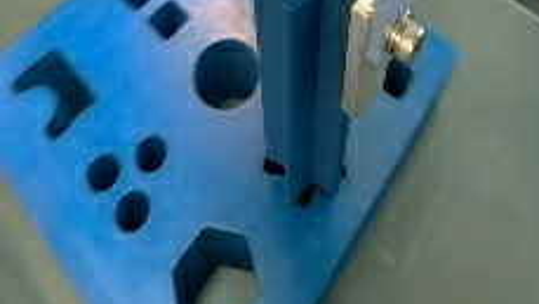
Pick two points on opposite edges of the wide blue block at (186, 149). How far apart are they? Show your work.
Actual size ≈ 23.4 cm
Edges: (24, 38), (344, 258)
Apparent size = sqrt((344 - 24)^2 + (258 - 38)^2) = 388 px
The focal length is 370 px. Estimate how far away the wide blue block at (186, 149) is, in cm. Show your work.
Depth = focal length * actual size / apparent size = 370 * 23.4 / 388 = 22.3 cm
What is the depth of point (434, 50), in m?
0.245
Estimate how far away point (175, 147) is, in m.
0.212
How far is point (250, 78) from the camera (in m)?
0.263
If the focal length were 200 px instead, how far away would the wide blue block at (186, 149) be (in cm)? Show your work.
Depth = focal length * actual size / apparent size = 200 * 23.4 / 388 = 12.1 cm
